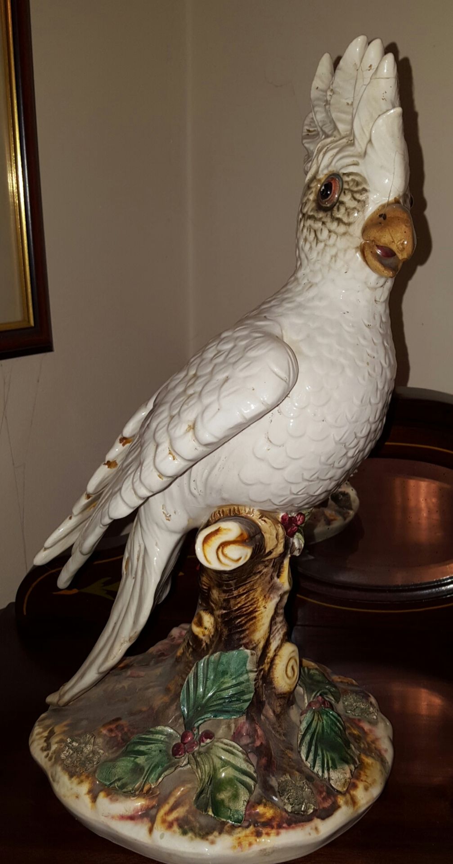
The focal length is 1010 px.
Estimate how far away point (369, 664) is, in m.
0.701
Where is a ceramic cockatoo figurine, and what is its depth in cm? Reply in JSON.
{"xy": [268, 368], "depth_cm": 48.9}
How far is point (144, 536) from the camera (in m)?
0.569
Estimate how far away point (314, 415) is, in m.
0.507
